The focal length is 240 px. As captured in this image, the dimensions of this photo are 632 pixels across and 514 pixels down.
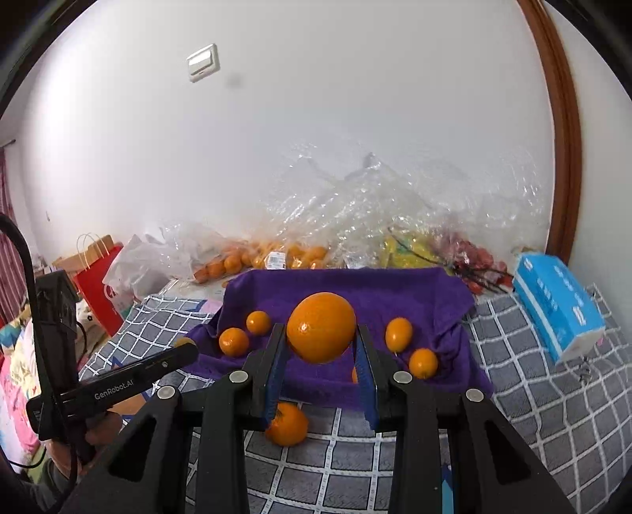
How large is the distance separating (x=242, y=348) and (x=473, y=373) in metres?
0.275

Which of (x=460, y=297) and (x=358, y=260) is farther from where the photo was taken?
(x=358, y=260)

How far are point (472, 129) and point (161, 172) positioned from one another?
30.25 inches

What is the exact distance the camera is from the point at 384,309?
33.3 cm

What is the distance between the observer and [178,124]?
0.463 meters

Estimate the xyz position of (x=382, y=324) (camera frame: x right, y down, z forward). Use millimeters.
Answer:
(82, 72, 308)

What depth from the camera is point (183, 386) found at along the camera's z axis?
262mm

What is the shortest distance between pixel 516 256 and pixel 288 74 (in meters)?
0.581

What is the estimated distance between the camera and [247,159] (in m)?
0.485

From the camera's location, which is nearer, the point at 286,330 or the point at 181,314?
the point at 286,330

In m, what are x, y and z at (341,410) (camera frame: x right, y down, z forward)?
(0.021, 0.143, 0.218)

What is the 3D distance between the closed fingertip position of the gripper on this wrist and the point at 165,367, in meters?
0.137

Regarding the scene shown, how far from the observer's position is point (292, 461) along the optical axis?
0.174 meters

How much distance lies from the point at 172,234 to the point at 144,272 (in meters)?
0.272

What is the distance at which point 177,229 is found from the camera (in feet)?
1.331

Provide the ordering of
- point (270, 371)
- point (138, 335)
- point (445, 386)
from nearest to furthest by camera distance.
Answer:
point (270, 371), point (445, 386), point (138, 335)

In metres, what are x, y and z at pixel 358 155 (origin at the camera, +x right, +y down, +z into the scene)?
(0.075, -0.222, 0.436)

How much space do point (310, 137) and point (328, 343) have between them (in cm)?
44.5

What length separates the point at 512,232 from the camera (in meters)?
0.357

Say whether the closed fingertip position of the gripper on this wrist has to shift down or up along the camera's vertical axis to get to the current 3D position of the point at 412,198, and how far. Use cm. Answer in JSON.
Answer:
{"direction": "up", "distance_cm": 14.0}

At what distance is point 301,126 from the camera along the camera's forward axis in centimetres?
42.8

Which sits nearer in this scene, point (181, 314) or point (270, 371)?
point (270, 371)

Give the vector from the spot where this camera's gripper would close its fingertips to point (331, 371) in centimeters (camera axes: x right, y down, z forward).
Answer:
(1.1, 8.0, 13.1)

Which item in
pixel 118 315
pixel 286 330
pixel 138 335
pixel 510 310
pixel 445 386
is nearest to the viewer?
pixel 286 330

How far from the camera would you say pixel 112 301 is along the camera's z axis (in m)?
0.613

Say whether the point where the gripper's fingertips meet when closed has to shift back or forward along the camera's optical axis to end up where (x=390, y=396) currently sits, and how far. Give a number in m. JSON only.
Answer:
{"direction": "back", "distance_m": 0.058}

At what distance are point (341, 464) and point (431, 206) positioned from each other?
1.095ft
